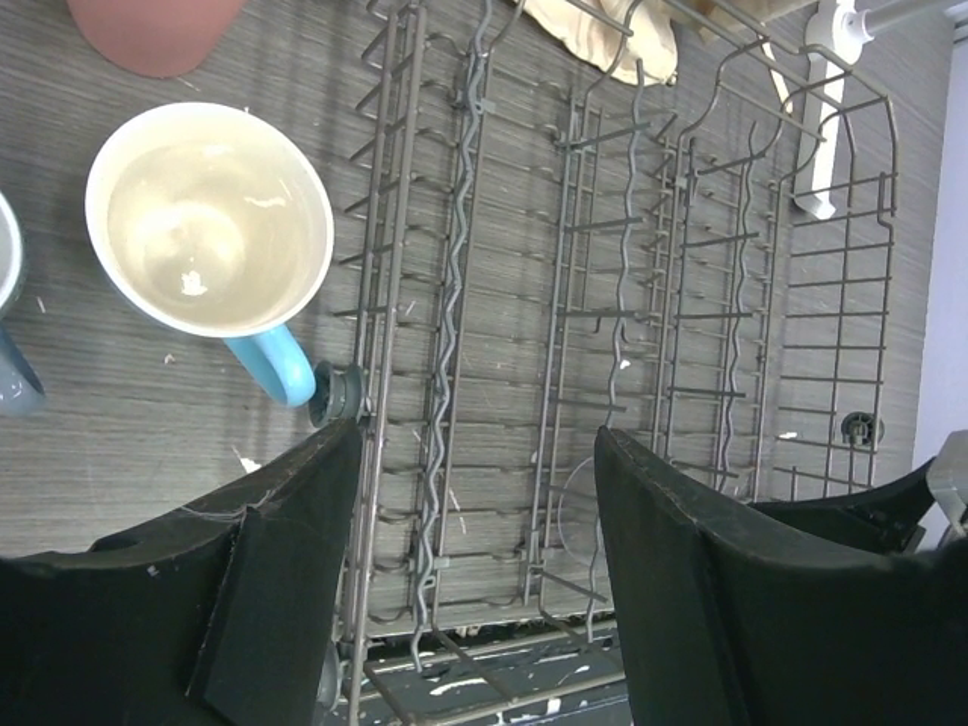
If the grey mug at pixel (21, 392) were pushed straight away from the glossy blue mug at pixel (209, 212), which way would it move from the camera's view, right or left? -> left
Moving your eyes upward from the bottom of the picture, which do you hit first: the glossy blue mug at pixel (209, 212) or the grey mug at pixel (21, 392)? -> the grey mug
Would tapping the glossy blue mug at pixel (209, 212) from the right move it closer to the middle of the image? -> no
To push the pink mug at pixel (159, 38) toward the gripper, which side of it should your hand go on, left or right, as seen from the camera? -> left
